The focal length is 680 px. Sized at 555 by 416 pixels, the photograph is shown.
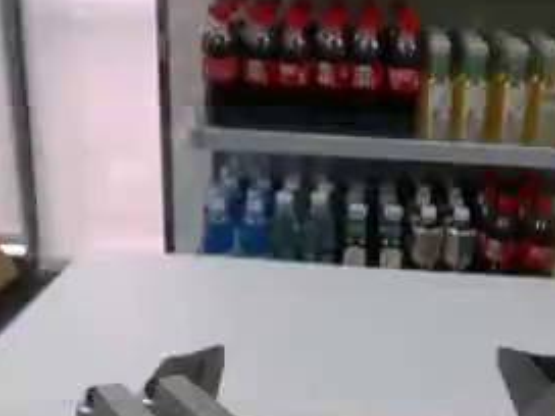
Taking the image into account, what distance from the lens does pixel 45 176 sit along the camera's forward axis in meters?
2.135

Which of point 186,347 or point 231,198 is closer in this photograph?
point 186,347

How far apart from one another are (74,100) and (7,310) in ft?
2.172

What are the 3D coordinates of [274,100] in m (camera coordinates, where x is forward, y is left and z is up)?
(1.348, 0.004, 0.214)

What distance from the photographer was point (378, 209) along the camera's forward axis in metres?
1.451

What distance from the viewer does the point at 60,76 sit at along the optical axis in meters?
2.024

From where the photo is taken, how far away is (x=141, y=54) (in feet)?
6.459

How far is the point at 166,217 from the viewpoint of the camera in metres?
1.325

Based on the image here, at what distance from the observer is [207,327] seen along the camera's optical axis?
1.686ft

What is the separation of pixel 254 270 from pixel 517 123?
86.7 centimetres

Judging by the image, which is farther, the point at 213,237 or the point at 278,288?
the point at 213,237

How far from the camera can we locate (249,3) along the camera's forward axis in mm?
1416

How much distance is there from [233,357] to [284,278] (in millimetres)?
130

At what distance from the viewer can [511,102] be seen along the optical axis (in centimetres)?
127.5

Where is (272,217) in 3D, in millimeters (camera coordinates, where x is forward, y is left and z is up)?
(1413, 8, -19)

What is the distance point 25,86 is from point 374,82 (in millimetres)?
1198

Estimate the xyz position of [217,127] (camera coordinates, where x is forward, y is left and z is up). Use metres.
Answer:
(1.364, 0.119, 0.162)

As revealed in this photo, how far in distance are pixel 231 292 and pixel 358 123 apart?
0.832 metres

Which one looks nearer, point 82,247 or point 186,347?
point 186,347

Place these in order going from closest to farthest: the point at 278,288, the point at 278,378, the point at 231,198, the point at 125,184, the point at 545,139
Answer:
1. the point at 278,378
2. the point at 278,288
3. the point at 545,139
4. the point at 231,198
5. the point at 125,184

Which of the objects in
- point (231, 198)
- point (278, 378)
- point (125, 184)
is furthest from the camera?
point (125, 184)

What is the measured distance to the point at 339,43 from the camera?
128.9 cm

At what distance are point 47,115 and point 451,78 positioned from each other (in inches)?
50.44
